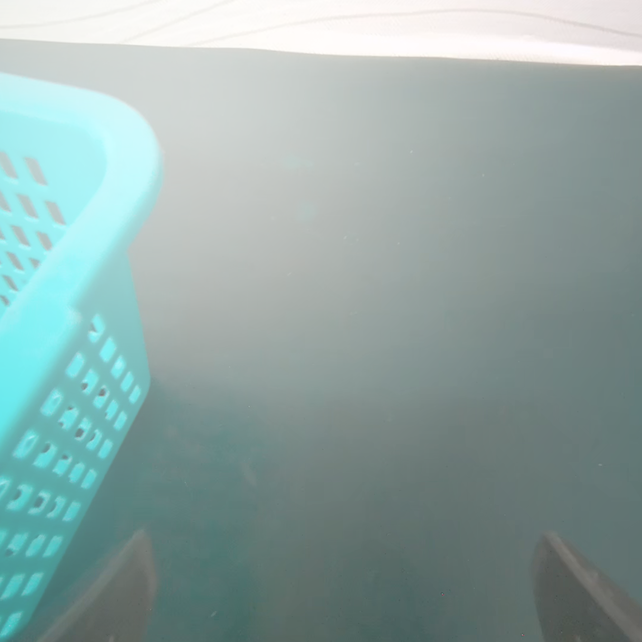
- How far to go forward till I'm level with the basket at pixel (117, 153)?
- 2.5 in
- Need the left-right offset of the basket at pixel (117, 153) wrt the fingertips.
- 2.4 in to the left
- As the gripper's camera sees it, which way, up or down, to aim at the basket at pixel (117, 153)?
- up
